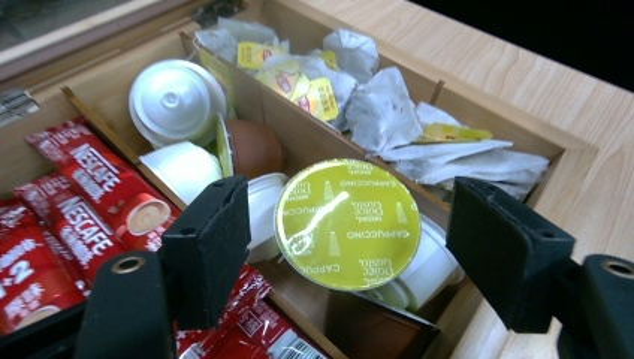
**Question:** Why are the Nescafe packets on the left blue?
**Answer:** They aren't blue; they're red.

**Question:** How far does the camera sit from the yellow-lidded cappuccino capsule near [347, 223]?
**Answer:** Approximately 11.5 cm.

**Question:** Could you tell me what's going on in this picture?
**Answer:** A divided wooden box holds red Nescafe packets, coffee capsules and crumpled whitish packets with yellow tags, each kind in its own section. The dark fingers of a gripper reach in from the bottom, on either side of a capsule with a yellow-green lid. The box sits on a light wood-grain surface.

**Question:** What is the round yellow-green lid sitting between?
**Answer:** The two dark gripper fingers

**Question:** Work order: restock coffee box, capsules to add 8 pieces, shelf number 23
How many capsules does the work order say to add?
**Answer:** 8 pieces

**Question:** What's the grasp width for the yellow-lidded cappuccino capsule near [347, 223]?
**Answer:** Approximately 5.2 cm.

